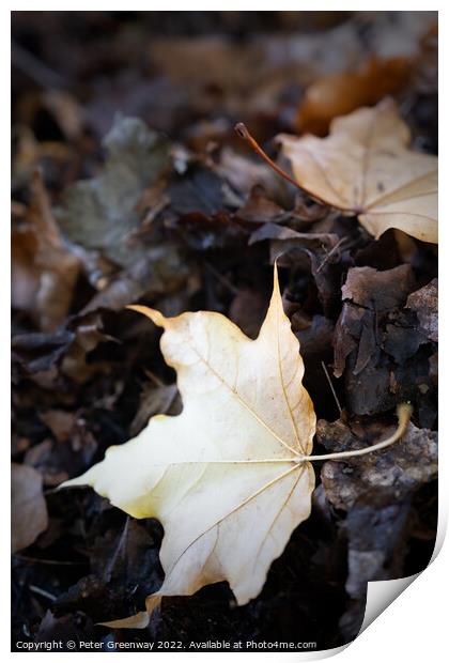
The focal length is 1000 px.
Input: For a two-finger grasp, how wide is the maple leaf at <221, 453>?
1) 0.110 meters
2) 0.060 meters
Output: 1) 0.110 meters
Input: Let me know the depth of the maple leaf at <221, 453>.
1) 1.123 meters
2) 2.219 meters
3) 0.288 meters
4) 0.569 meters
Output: 3) 0.288 meters
